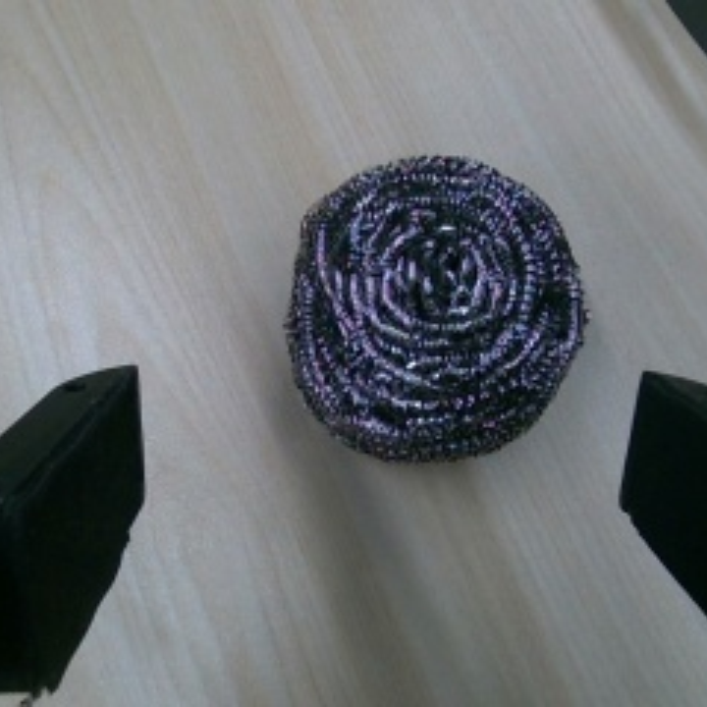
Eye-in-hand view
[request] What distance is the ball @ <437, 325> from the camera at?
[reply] Roughly 4.5 inches.
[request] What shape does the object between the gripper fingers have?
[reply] It is roundish, like a slightly flattened ball.
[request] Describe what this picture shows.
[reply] A dark, shiny, purplish coiled scrubber sits on a pale wood-grain surface, with black gripper fingers at the left and right edges.
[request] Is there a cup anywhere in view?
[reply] No, there is no cup in view.
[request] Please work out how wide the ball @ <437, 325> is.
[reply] Roughly 2.2 inches.
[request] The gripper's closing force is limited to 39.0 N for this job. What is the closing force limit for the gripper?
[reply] The closing force limit is 39.0 N.
